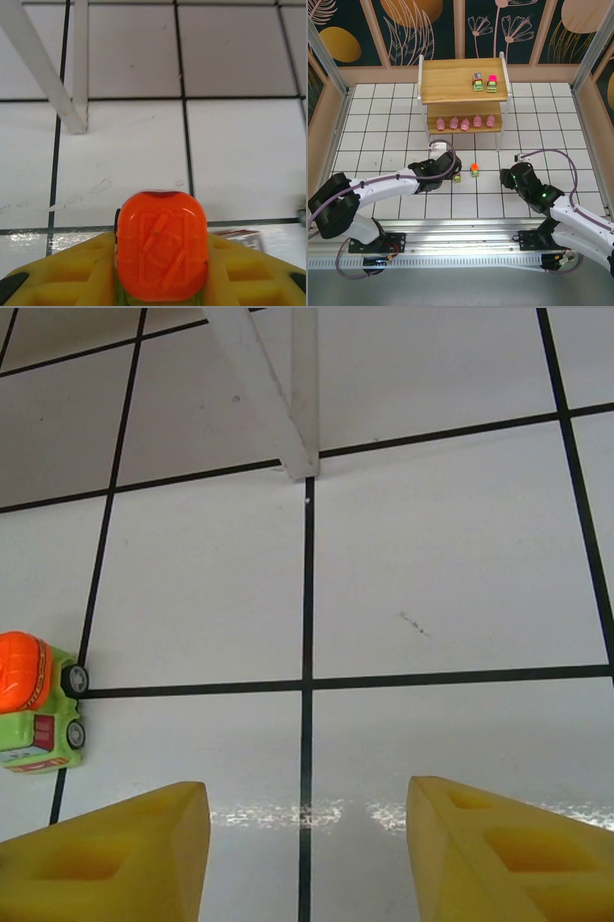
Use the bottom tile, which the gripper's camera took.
Input: Determine how far the end effector tips are from the orange-topped vehicle seen at 24,698. (Unit: centimeters)
Output: 13.0 centimetres
